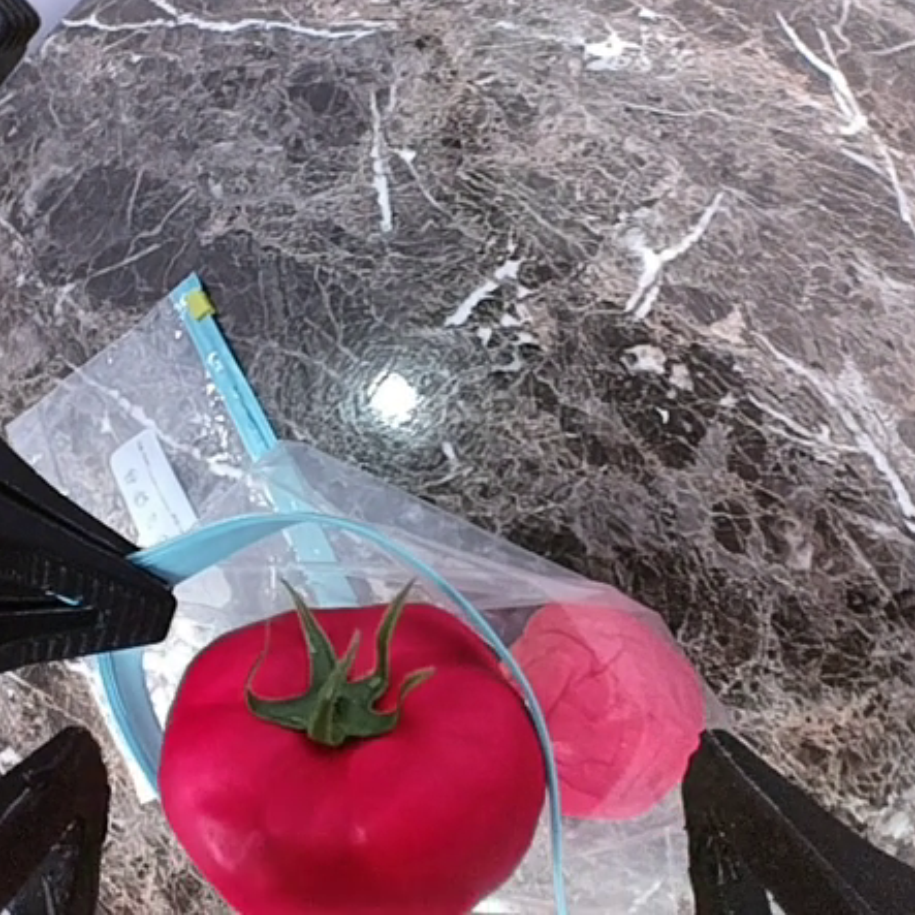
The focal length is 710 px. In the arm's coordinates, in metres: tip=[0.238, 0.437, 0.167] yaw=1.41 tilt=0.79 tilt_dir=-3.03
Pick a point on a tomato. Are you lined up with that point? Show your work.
Tomato: pixel (364, 781)
Going straight down, the gripper lands at: (426, 759)
Gap right in the picture ≈ -0.010 m
Gap up in the picture ≈ -0.004 m
Picture right, in the arm's axes = (cos(yaw), sin(yaw)) = (cos(1.41), sin(1.41)) = (0.160, 0.987)
Picture up, in the arm's axes = (-sin(yaw), cos(yaw)) = (-0.987, 0.160)
Move = gap right × picture right + gap up × picture up = -0.010 × (0.160, 0.987) + (-0.004) × (-0.987, 0.160) = (0.002, -0.011) m
Goal = tip + move = (0.238, 0.437) + (0.002, -0.011) = (0.240, 0.426) m
Length of the move = √(0.002² + (-0.011)²) = 0.011 m
Lined up (within 0.02 m)? 0.011 < 0.02, so yes
